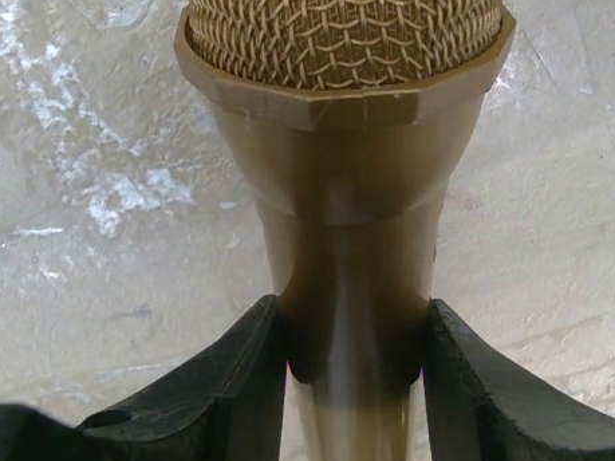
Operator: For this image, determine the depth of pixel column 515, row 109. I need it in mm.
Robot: 167
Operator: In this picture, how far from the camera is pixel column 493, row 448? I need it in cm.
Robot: 6.8
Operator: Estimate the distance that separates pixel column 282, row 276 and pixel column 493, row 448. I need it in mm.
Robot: 58
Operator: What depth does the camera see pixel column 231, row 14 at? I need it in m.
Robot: 0.077
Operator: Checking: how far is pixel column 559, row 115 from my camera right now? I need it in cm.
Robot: 16.9
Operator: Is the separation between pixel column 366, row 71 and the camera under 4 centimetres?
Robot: No
